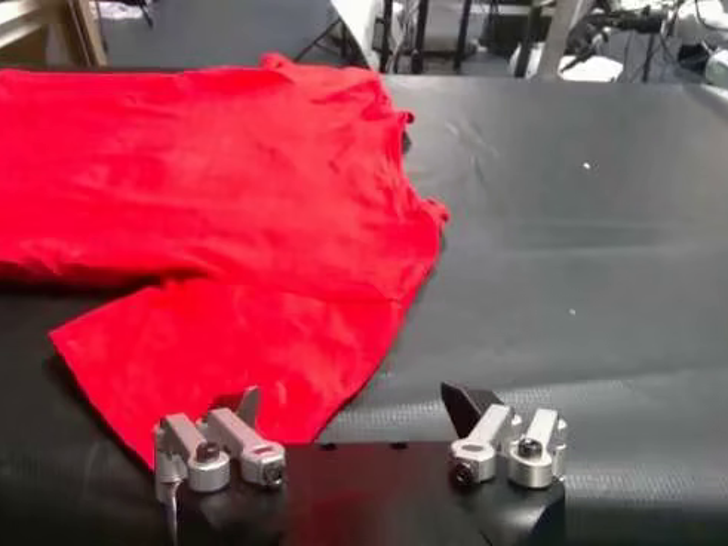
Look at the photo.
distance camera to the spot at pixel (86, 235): 0.340 metres
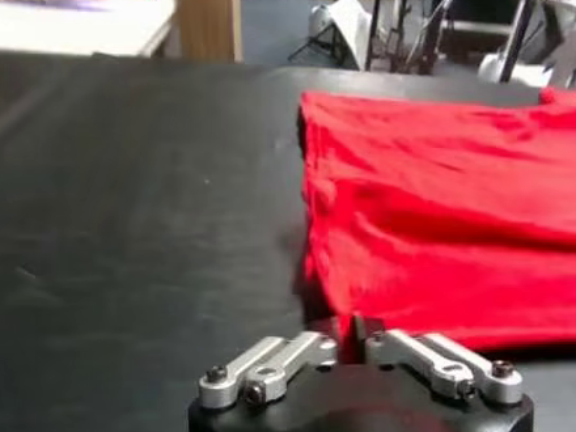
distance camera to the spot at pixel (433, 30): 2.051 metres
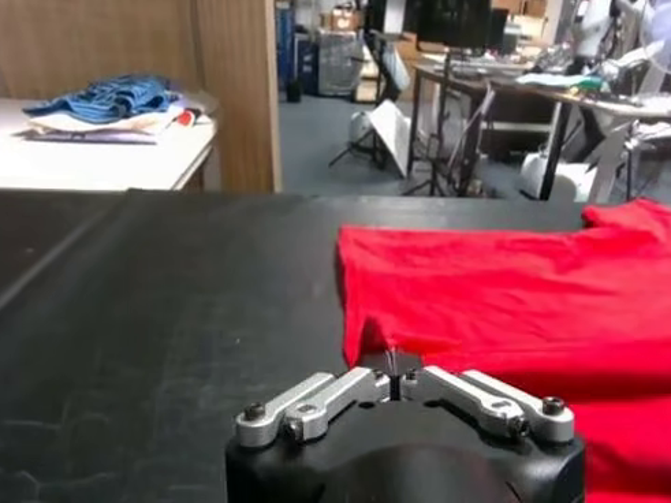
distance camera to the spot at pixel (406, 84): 3.732 metres
